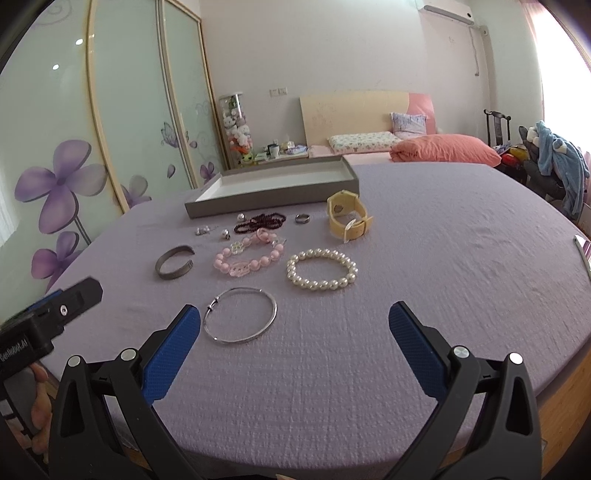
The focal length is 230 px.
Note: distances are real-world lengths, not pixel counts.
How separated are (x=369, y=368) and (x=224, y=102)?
7.898 ft

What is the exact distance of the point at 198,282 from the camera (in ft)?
0.829

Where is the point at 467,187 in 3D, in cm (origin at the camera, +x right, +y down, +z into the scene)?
(36.1, -10.8, 36.8)

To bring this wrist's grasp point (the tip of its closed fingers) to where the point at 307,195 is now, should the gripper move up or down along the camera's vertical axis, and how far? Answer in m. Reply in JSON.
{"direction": "up", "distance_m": 0.110}

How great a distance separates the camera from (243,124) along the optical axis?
1.993m

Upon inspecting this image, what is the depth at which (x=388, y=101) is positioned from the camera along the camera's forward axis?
192.0 cm

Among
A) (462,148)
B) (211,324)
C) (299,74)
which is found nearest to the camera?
(211,324)

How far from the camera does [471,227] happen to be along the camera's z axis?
0.255 metres

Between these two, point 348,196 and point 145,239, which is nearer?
point 348,196

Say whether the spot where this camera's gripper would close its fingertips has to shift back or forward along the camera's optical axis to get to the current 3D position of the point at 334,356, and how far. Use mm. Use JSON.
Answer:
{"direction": "forward", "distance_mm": 25}

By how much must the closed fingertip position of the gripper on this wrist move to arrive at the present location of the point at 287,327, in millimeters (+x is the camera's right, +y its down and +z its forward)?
(-7, 39, 55)

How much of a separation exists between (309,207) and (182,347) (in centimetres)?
31.8

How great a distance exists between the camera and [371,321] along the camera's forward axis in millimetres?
175

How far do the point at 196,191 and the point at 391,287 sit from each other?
1.823 feet

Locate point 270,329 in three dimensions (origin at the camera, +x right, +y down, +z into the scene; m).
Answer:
(-0.021, 0.077, 0.186)

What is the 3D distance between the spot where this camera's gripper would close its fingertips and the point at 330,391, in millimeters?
72

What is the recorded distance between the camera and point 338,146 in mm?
1821

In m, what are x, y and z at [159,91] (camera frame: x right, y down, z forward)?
(-0.921, -1.007, 1.093)

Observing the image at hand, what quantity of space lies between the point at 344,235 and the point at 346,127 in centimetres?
219.0

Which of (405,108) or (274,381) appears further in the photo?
(405,108)

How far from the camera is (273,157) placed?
81.12 inches

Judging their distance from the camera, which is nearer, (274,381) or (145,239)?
(274,381)

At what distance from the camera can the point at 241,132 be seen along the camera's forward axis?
2.007 meters

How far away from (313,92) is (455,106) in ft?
5.778

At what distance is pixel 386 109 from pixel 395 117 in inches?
5.95

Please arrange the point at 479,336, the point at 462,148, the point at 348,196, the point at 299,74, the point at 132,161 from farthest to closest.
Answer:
the point at 299,74 > the point at 462,148 > the point at 132,161 > the point at 348,196 > the point at 479,336

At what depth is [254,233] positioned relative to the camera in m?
0.331
